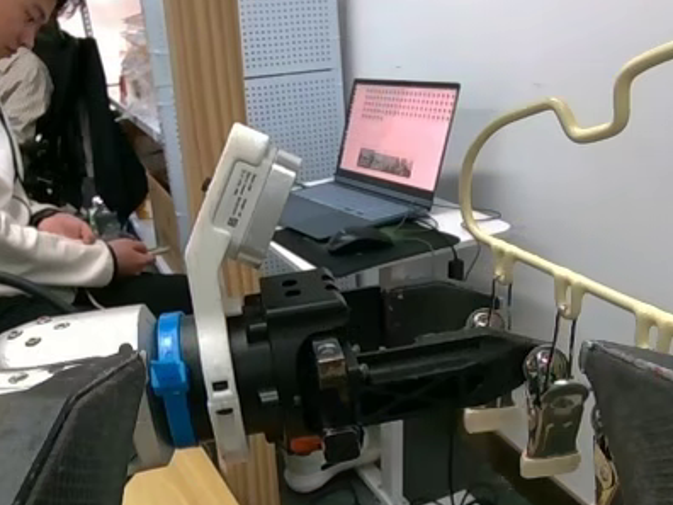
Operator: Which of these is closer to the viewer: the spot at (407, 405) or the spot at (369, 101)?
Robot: The spot at (407, 405)
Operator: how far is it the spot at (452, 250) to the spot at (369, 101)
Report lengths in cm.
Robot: Approx. 49.3 centimetres
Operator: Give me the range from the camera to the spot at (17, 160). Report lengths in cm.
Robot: Approx. 111.1 centimetres
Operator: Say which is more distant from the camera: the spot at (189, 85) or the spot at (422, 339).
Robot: The spot at (189, 85)
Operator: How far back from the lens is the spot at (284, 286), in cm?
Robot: Approx. 26.1 centimetres
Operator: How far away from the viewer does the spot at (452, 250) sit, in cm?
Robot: Approx. 112.3 centimetres
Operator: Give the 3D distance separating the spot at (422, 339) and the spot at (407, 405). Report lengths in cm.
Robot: Approx. 2.6 centimetres
